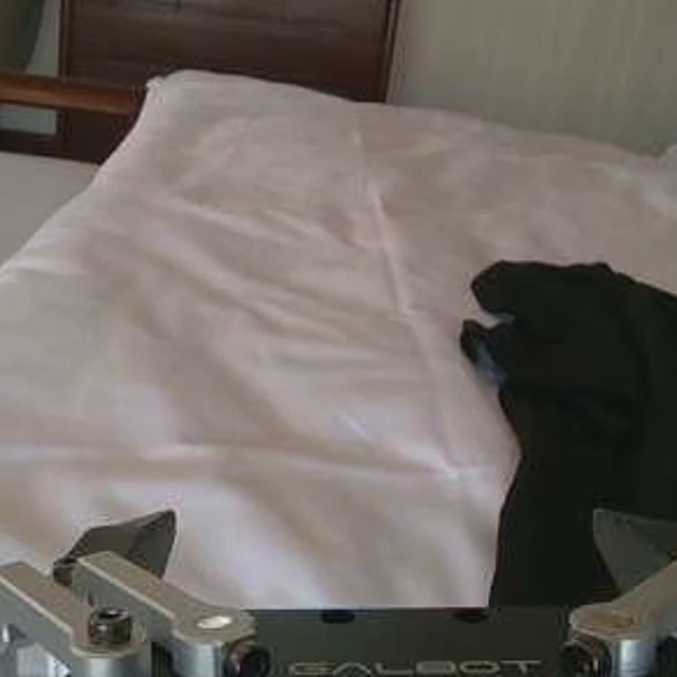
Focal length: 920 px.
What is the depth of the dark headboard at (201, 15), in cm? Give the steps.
Actual size ≈ 113.5 cm
Opposite edges: (63, 5), (395, 30)
Size in the image = sqrt((395 - 63)^2 + (30 - 5)^2) = 333 px
Distance = focal length * actual size / size in the image = 920 * 113.5 / 333 = 313.6 cm
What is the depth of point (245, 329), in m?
0.58
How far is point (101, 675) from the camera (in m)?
0.13
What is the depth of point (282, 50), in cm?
318.7
